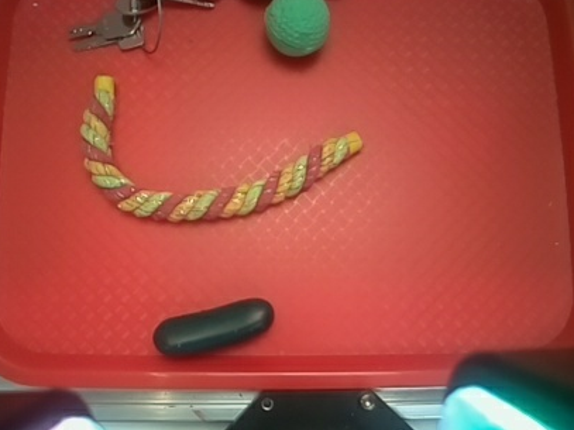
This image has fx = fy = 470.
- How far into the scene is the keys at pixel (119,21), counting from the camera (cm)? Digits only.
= 31.3
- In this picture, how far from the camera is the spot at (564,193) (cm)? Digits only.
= 30.4
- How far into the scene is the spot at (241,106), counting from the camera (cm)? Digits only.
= 30.6
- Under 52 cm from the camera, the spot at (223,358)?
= Yes.
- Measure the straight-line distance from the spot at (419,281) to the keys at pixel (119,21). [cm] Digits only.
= 25.9
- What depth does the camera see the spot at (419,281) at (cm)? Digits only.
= 28.8
